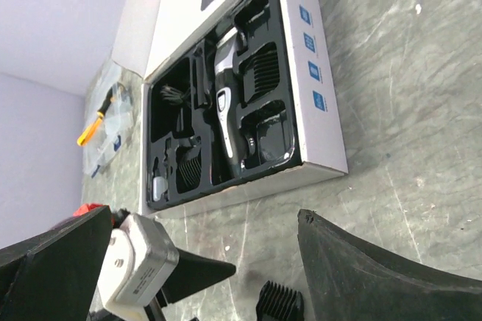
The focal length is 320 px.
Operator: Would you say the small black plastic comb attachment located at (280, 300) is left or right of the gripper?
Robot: right
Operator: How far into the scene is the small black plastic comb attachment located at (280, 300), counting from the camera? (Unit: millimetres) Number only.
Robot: 302
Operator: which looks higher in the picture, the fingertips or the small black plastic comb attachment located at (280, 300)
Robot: the fingertips
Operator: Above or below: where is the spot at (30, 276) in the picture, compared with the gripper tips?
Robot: below
